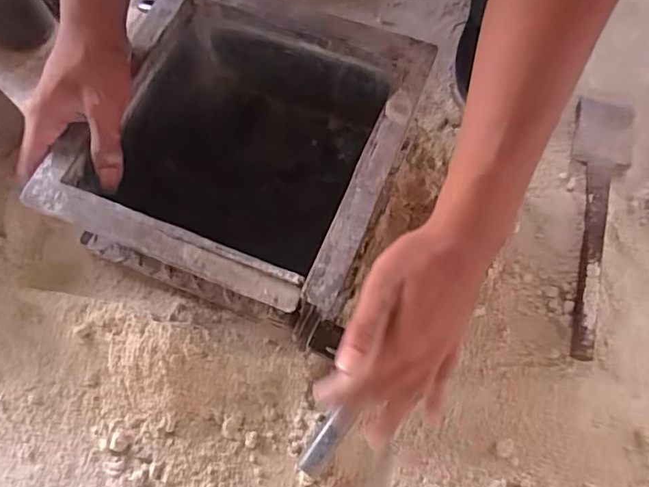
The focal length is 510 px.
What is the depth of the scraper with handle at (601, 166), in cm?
49.5
